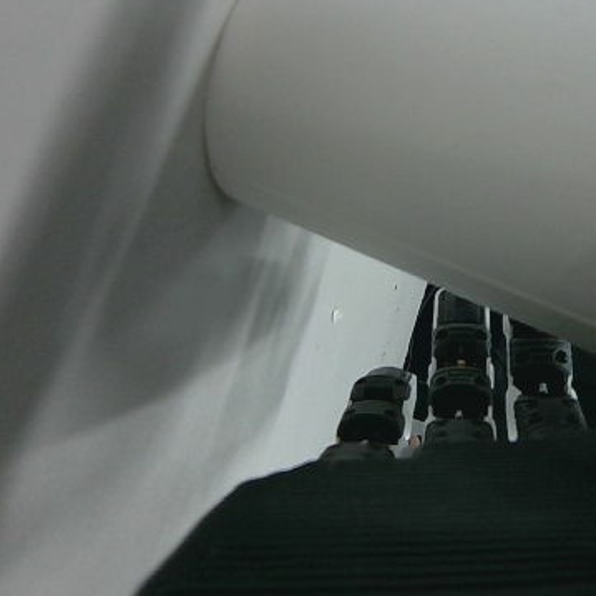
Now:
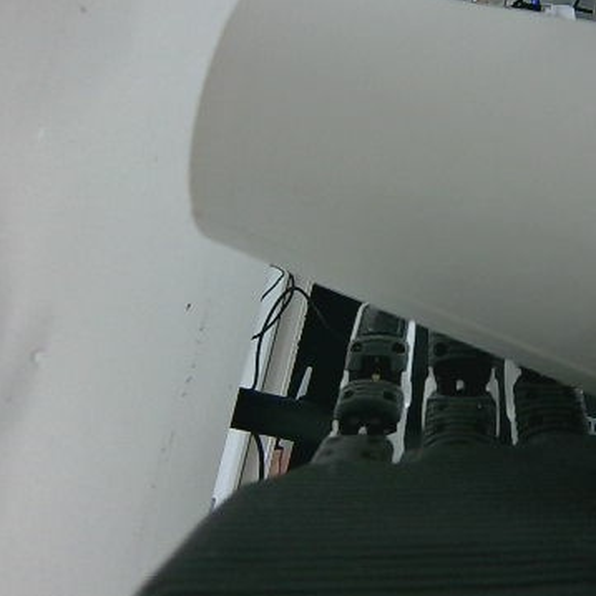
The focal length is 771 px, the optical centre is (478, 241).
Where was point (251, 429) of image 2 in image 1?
hidden
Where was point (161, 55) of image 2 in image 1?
hidden
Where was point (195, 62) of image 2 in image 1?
hidden
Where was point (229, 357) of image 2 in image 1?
[403, 340]
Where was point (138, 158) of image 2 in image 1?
hidden
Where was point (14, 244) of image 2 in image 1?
hidden
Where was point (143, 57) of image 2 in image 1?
hidden
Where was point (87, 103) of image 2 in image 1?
hidden
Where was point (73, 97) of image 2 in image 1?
hidden
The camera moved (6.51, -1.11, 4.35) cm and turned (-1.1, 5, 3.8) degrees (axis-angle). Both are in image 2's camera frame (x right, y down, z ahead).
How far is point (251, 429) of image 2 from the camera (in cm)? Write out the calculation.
In image 1: hidden, so can't triangulate
Depth by eye ≈ 61.8 cm
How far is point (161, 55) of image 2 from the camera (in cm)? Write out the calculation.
In image 1: hidden, so can't triangulate
Depth by eye ≈ 30.2 cm
